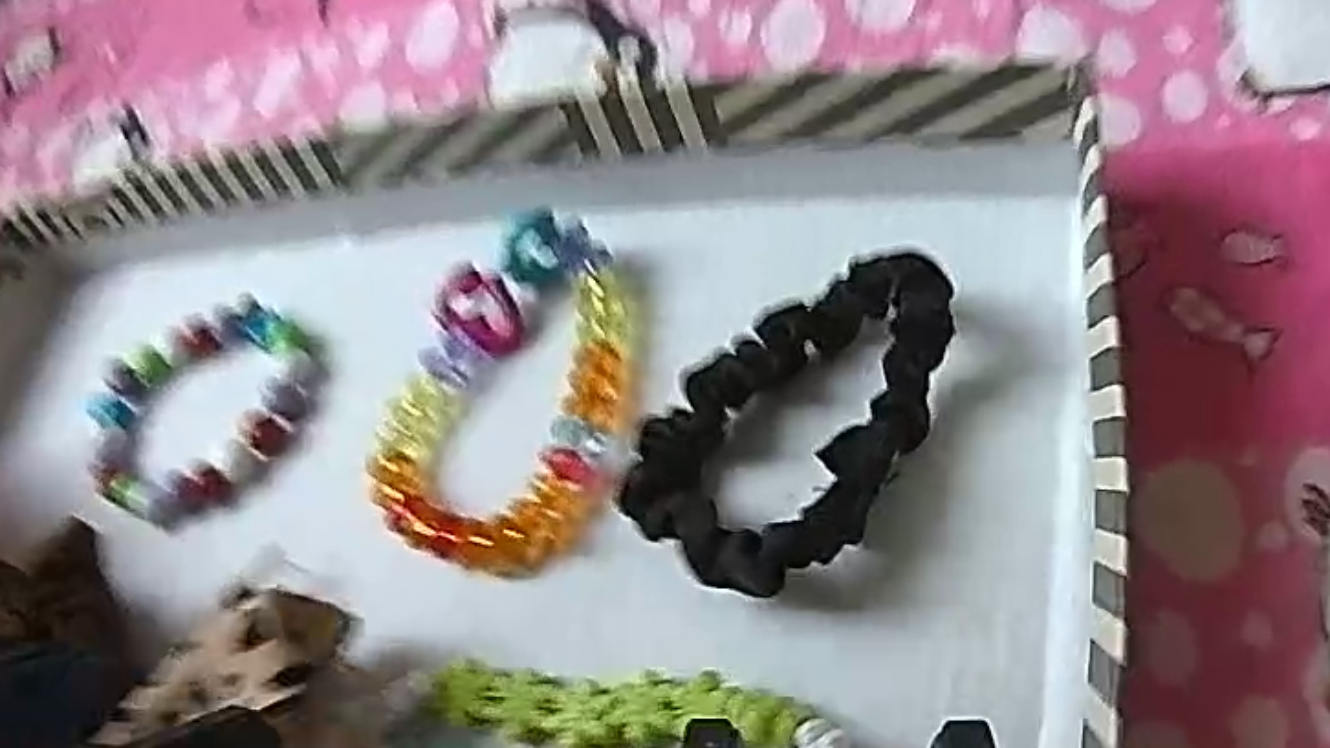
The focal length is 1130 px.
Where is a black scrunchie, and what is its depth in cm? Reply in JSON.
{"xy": [900, 292], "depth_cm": 20.3}
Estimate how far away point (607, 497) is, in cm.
21.7
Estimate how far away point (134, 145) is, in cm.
33.2
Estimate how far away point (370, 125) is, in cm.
24.3
